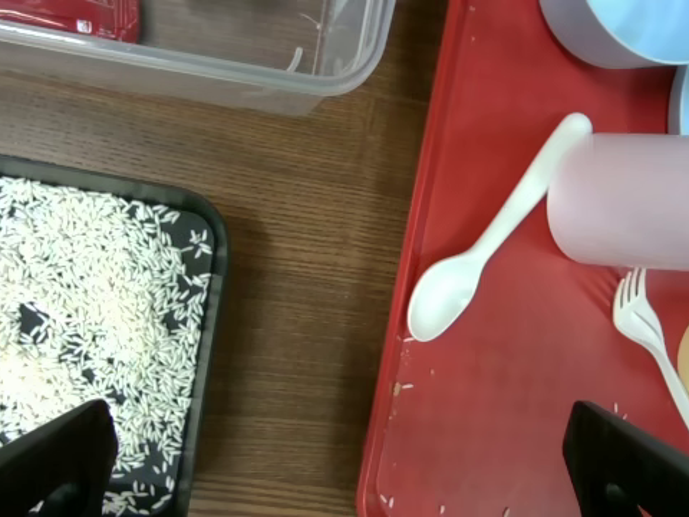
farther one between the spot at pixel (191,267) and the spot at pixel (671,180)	The spot at pixel (191,267)
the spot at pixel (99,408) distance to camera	90 mm
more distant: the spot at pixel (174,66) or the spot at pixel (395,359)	The spot at pixel (395,359)
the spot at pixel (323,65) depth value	244 mm
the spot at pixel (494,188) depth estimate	269 mm
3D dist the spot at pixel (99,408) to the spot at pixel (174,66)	104 mm
